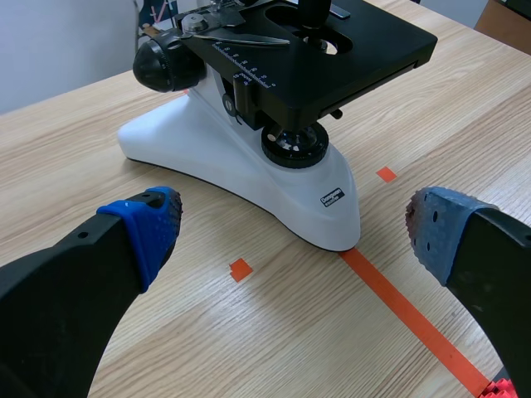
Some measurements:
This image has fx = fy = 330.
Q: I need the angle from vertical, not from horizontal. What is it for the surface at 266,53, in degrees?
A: 87
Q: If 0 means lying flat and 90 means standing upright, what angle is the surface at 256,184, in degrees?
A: 81
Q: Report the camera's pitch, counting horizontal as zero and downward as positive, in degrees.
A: 53
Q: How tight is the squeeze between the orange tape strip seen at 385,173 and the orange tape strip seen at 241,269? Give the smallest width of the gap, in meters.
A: 0.200
